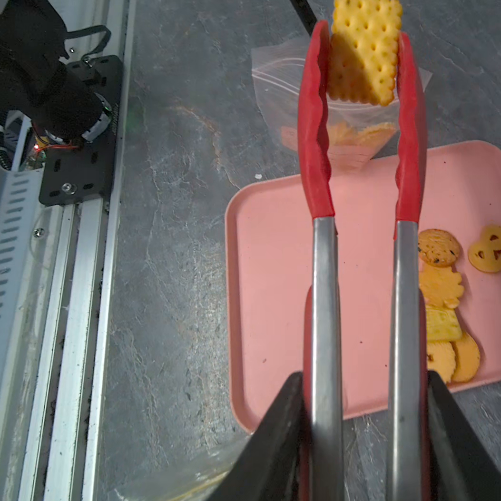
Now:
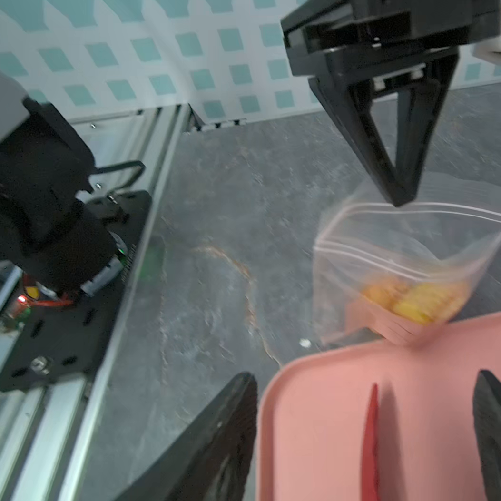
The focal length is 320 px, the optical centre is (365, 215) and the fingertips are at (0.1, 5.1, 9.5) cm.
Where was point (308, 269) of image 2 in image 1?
[259, 123]
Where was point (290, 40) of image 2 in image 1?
out of view
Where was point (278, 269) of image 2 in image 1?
[237, 124]
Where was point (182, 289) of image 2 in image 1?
[162, 138]
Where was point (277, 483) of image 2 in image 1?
[240, 254]
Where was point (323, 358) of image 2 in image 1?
[269, 183]
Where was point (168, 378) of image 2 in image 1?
[161, 198]
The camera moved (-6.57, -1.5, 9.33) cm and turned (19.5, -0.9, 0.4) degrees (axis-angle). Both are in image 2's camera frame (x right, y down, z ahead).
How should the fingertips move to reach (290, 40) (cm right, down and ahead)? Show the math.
Same point in image 1: out of view, so can't triangulate
Depth by eye ≈ 14.9 cm
Right of the camera ≈ -3.5 cm
Down from the camera ≈ -7.6 cm
Offset = (right, down, depth) - fingertips = (-3.5, -7.6, 14.9) - (0.1, 5.1, 9.5) = (-3.6, -12.7, 5.4) cm
Between the fingers? no
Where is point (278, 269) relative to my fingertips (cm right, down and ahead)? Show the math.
Same point in image 1: (237, 124)
Lens distortion: small, but non-square pixels can throw off triangulation
Depth by eye ≈ 31.2 cm
Right of the camera ≈ -8.6 cm
Down from the camera ≈ 4.9 cm
Offset = (right, down, depth) - fingertips = (-8.6, 4.9, 31.2) - (0.1, 5.1, 9.5) = (-8.7, -0.2, 21.7) cm
Between the fingers? no
